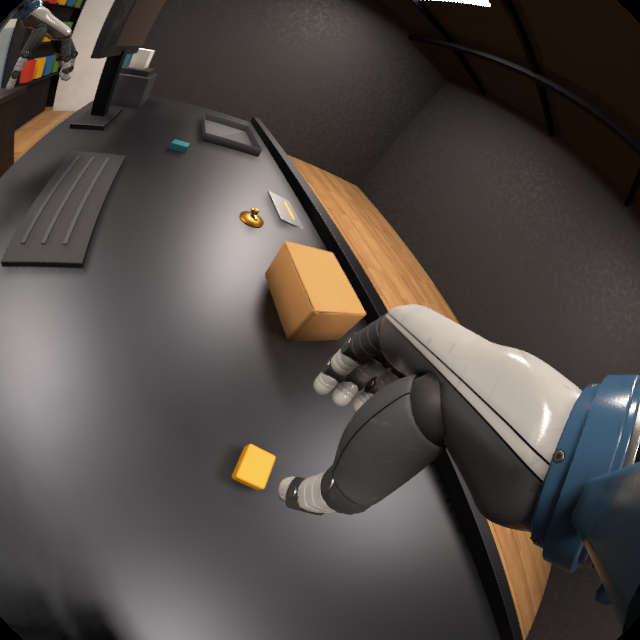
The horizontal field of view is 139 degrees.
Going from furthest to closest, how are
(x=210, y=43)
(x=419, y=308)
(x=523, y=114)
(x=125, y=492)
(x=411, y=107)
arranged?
(x=411, y=107) → (x=523, y=114) → (x=210, y=43) → (x=125, y=492) → (x=419, y=308)

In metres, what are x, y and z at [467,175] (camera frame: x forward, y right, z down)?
(3.620, 2.583, -2.530)

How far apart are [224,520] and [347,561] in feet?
0.63

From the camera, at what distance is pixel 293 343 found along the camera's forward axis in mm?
470

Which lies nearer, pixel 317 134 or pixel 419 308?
pixel 419 308

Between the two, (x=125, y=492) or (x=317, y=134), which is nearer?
(x=125, y=492)

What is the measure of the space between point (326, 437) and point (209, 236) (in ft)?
1.50

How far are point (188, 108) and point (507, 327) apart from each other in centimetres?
441.8

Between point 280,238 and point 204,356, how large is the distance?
1.325 feet

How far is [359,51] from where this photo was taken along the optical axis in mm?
2778

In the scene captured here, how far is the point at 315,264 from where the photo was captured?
488 mm

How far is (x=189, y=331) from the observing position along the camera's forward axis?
0.36 meters

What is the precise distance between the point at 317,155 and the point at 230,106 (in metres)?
2.04

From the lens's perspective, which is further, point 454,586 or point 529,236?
point 529,236

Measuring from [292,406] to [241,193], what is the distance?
61.8 centimetres

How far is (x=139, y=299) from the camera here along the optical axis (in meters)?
0.34

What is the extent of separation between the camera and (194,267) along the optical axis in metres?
0.44

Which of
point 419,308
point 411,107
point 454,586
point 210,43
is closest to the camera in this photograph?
point 419,308

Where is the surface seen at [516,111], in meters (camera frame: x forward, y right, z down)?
(2.627, 3.444, -3.654)

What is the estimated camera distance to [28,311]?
0.674 feet

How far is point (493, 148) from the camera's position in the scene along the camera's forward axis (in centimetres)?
315.2

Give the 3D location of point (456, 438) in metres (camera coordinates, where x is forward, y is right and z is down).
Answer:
(0.074, 0.046, 0.040)

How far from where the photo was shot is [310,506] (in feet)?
0.42
